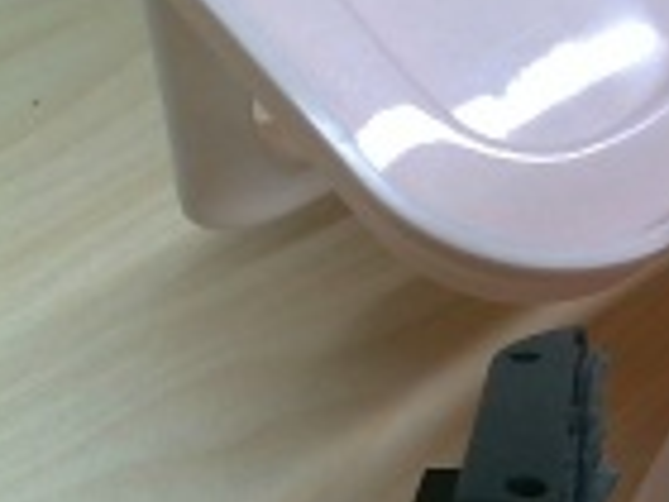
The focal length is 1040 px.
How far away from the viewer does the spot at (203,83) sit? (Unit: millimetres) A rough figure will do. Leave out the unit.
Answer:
205
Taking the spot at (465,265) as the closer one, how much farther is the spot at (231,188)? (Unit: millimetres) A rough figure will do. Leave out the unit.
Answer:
95
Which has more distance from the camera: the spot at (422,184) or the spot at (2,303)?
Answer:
spot at (2,303)
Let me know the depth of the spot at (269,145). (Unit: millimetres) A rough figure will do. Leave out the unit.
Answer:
228
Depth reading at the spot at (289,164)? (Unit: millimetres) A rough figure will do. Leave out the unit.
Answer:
236
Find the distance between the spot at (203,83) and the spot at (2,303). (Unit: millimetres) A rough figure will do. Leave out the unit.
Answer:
82
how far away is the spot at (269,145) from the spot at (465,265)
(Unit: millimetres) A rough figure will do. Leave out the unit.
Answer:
100
